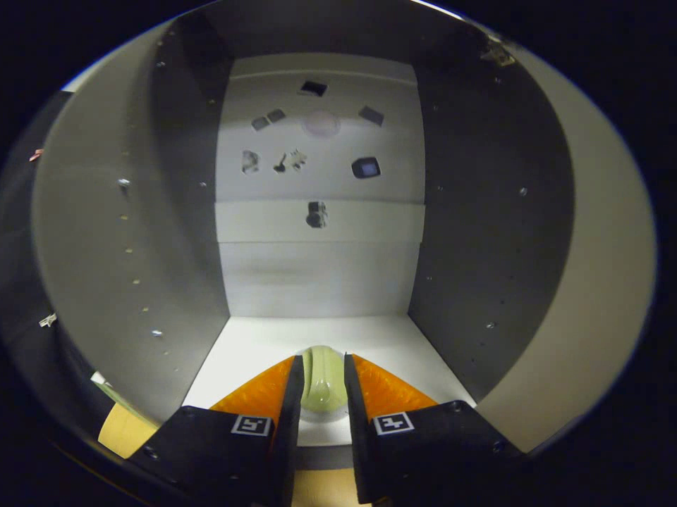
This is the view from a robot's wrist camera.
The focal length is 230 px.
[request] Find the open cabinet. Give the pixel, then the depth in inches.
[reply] 171,233, 8.3 in
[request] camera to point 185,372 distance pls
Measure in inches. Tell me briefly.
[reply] 7.9 in.
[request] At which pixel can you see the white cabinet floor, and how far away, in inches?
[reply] 263,345, 12.2 in
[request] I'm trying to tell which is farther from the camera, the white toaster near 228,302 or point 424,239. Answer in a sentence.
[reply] I'd need a view that shows the white toaster, and this one doesn't.
